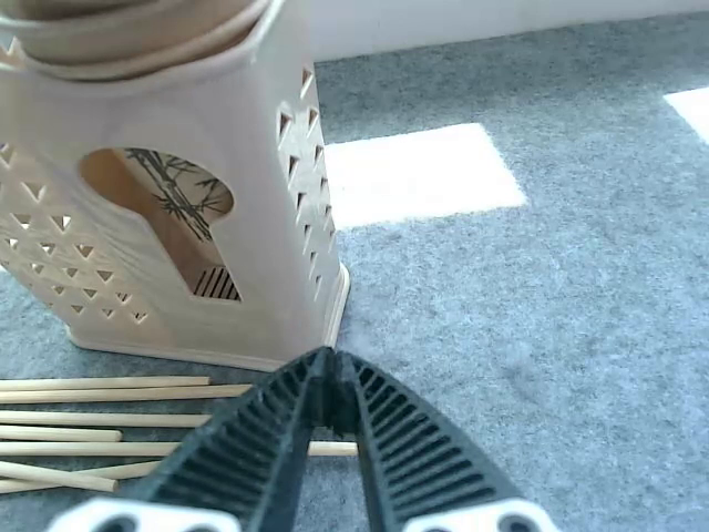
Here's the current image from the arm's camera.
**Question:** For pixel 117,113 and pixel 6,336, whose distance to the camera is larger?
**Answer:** Pixel 6,336

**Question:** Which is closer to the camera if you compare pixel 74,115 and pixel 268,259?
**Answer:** Pixel 74,115

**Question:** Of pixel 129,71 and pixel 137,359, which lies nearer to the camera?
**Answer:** Pixel 129,71

